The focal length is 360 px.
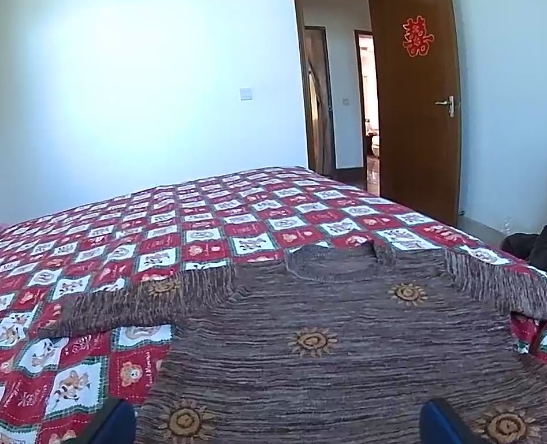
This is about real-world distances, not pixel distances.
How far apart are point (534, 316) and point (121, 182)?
2437 millimetres

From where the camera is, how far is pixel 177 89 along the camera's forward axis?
2.316m

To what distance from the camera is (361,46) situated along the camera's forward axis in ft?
13.803

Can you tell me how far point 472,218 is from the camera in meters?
2.259

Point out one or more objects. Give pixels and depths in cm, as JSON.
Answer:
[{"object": "sweater", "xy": [315, 426], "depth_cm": 25.8}]

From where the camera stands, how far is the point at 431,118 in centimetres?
237.8

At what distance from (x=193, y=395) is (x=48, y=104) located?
248.4 cm

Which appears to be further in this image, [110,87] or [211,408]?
[110,87]

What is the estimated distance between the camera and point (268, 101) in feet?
8.278

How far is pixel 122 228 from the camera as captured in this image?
0.963 metres

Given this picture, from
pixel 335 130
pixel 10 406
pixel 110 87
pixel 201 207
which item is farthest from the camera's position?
pixel 335 130

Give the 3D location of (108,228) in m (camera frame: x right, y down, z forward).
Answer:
(-0.484, 0.000, 0.968)

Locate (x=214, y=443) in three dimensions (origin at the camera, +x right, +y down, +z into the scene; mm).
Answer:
(-51, 180, 248)

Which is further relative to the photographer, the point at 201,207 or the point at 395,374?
the point at 201,207

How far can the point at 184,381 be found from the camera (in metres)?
0.320

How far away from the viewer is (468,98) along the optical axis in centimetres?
209.9

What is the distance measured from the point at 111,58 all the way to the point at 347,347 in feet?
8.207

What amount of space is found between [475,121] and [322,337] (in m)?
2.317
